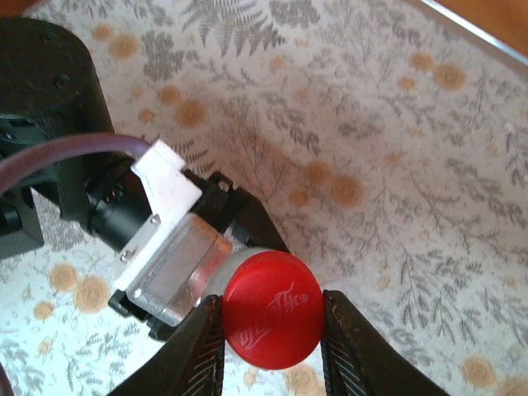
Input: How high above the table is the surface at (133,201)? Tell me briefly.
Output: Its height is 6.7 inches.
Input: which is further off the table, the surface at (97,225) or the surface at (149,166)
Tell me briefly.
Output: The surface at (149,166) is higher.
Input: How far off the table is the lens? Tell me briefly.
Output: It's 14.0 inches up.
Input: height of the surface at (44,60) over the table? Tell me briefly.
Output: Its height is 9.6 inches.
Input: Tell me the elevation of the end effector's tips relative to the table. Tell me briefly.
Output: I'd estimate 10.0 inches.
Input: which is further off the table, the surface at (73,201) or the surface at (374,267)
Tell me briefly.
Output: It's the surface at (73,201).
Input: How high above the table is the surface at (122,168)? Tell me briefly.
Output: It's 6.8 inches up.
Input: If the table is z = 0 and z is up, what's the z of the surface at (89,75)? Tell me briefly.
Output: Its height is 9.3 inches.
